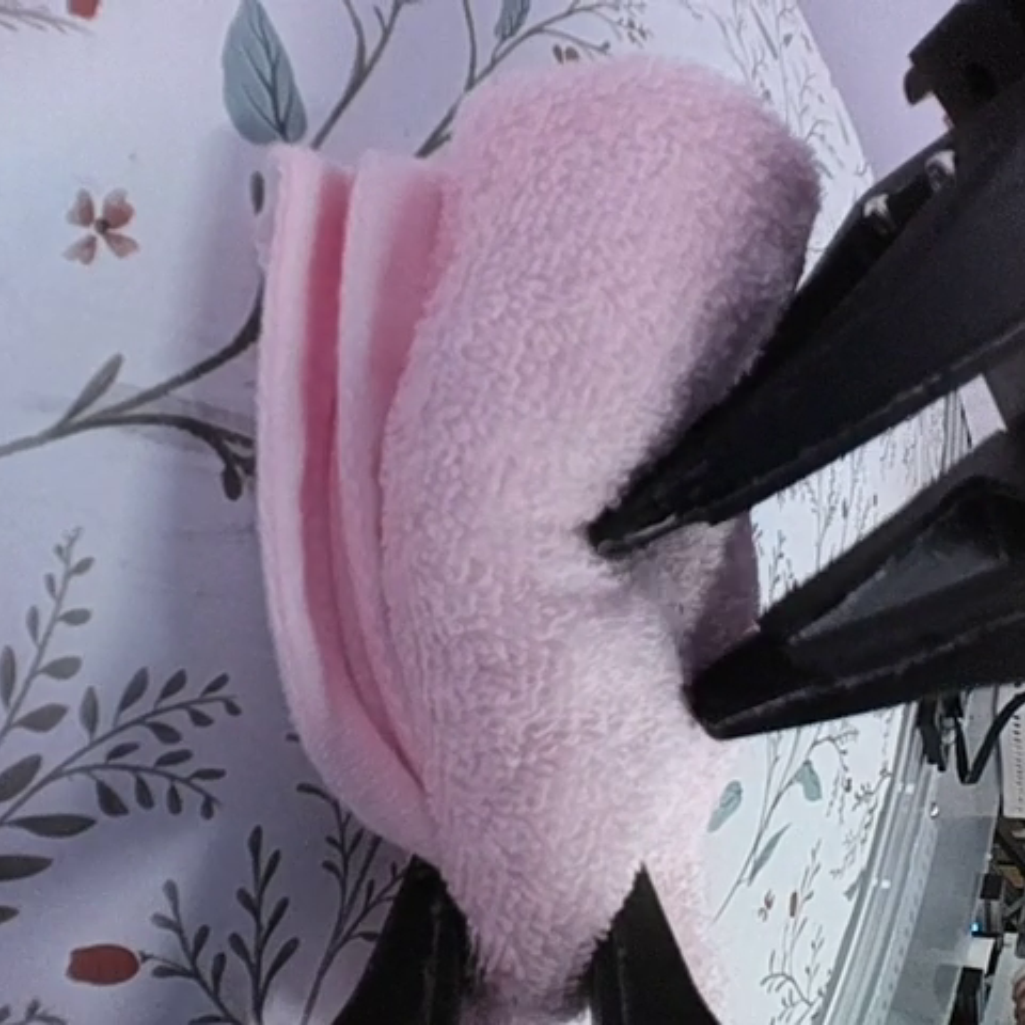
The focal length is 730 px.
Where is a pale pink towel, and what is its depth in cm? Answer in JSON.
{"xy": [502, 314], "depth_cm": 7.5}
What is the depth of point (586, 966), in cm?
6.5
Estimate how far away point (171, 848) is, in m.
0.078
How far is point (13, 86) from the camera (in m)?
0.067
